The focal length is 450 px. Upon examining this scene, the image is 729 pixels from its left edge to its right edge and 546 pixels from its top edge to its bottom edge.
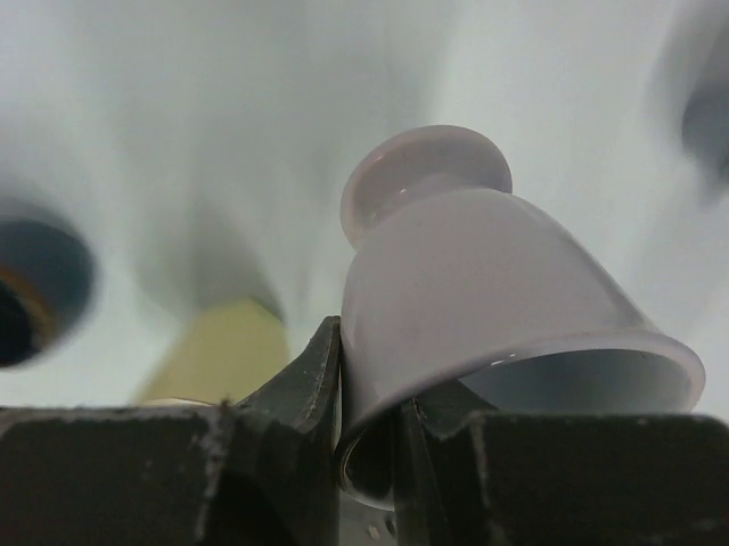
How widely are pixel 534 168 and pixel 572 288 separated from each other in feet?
0.649

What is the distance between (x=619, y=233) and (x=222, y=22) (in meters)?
0.271

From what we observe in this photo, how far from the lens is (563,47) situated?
0.787 ft

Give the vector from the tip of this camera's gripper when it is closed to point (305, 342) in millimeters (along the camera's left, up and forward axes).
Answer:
(42, -39, 184)

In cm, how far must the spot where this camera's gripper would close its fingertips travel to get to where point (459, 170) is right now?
6.0

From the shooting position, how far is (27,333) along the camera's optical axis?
250mm

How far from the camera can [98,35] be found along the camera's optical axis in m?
0.245

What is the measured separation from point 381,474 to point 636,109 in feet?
0.818

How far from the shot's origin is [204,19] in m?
0.240

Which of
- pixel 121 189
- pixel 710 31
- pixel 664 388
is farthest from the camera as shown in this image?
pixel 121 189

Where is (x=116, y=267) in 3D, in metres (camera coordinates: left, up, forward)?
(0.171, 0.000, 0.308)

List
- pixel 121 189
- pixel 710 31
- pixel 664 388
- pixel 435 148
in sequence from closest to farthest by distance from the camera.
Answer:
pixel 664 388
pixel 435 148
pixel 710 31
pixel 121 189

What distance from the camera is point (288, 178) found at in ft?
0.908

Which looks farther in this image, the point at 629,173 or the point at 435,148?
the point at 629,173

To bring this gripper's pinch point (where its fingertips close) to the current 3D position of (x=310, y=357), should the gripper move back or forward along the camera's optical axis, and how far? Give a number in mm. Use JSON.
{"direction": "back", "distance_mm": 44}

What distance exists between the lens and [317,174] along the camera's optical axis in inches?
10.86

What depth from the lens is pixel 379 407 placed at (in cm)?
8.9

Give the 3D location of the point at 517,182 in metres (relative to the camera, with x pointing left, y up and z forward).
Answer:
(-0.095, 0.053, 0.275)

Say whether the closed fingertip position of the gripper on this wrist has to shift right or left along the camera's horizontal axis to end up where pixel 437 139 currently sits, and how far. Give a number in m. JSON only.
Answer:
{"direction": "right", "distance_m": 0.026}

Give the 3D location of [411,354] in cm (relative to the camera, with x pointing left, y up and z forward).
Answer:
(-1.0, -1.7, 8.9)

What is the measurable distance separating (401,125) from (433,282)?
0.184 m

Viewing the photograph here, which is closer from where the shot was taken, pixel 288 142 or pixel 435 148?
pixel 435 148

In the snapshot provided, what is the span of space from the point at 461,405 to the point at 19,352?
0.280m

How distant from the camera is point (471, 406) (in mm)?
77

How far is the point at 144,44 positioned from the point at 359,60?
0.119 metres

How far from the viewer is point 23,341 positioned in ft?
0.827

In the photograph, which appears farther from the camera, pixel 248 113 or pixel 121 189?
pixel 121 189
